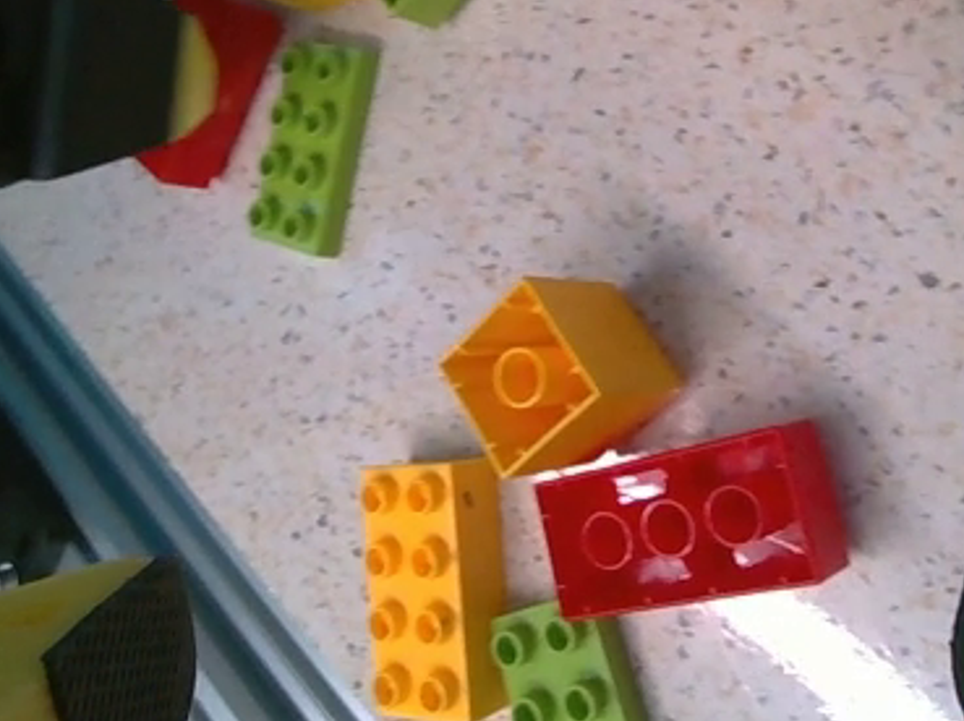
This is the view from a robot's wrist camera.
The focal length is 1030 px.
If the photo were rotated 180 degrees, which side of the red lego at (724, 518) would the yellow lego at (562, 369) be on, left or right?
Right

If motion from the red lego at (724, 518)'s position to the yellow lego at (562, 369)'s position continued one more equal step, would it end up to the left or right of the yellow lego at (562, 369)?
Left

